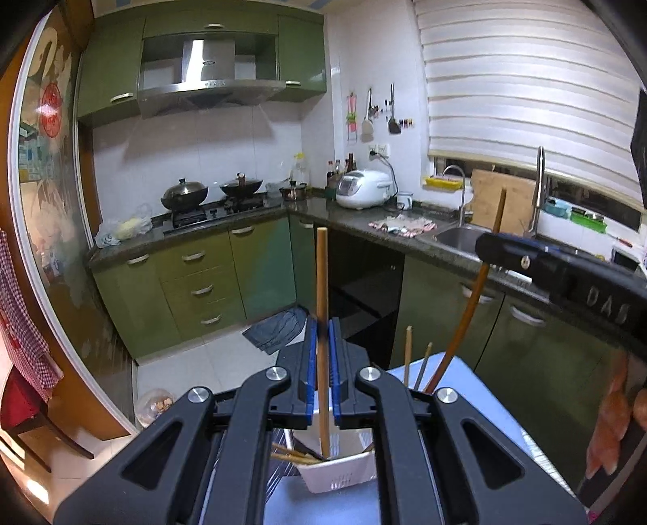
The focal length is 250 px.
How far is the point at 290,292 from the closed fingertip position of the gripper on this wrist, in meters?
1.693

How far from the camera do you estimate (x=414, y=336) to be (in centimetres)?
95.8

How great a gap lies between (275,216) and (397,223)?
0.789 m

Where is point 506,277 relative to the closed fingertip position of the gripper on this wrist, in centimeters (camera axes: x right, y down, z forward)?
(55.5, 0.3, 46.4)

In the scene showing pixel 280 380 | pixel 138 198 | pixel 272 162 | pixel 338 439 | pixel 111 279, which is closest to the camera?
pixel 280 380

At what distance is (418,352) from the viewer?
3.152 ft

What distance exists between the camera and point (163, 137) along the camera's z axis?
4.428 feet

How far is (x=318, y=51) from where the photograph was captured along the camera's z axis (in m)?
1.367

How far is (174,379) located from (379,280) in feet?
4.318

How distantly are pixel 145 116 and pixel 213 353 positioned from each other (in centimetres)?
170.4

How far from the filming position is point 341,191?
1.364m

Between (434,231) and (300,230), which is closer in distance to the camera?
(434,231)

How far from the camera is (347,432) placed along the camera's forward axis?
0.761 ft

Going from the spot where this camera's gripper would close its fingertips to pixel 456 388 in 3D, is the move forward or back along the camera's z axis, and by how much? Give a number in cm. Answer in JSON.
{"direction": "forward", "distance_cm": 25.3}

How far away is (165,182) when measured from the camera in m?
1.475

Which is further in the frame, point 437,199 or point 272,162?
point 272,162

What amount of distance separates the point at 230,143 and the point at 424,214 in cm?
148.1

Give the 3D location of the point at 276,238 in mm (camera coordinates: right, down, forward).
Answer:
(-282, -166, 1563)

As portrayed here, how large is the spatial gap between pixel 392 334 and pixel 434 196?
0.800 metres

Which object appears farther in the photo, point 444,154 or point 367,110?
point 367,110

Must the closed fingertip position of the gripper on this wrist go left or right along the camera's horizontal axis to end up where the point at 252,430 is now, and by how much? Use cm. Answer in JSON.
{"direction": "left", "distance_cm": 1.8}

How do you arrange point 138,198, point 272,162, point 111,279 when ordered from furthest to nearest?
point 272,162 > point 138,198 > point 111,279

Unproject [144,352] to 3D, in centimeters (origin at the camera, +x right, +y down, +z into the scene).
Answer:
(-115.4, 57.7, 125.9)

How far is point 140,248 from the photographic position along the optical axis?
1.079m

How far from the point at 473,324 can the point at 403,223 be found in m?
0.518

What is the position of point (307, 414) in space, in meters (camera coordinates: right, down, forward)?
(-0.004, 0.046, 0.066)

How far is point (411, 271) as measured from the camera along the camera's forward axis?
34.72 inches
